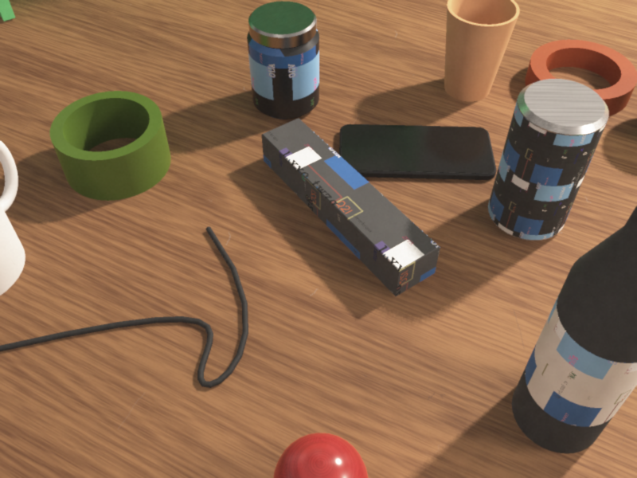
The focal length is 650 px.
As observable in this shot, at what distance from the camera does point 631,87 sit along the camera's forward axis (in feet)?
2.158

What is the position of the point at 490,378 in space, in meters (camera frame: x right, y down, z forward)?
(0.123, 0.100, 0.467)

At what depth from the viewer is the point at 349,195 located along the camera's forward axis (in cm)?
54.2

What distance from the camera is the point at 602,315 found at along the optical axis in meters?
0.329

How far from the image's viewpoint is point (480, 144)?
2.046ft

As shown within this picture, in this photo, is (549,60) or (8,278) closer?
(8,278)

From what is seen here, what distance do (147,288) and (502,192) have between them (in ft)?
0.978

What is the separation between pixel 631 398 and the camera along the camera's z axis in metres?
0.456

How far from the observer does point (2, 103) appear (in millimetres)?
680

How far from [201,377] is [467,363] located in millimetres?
192

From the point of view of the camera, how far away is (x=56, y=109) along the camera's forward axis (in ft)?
2.210

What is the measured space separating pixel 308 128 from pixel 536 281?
0.791ft

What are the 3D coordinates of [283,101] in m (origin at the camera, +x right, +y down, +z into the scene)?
(-0.035, -0.135, 0.639)

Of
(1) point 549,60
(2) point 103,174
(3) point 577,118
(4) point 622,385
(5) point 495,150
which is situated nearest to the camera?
(4) point 622,385

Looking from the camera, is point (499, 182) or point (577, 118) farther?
point (499, 182)

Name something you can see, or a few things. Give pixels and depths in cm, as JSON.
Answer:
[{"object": "phone", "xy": [418, 151], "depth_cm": 61.7}, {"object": "jar", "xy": [283, 59], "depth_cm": 60.3}, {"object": "cup", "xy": [476, 45], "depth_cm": 62.4}]

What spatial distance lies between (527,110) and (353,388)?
0.238 meters

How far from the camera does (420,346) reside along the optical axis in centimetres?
48.4
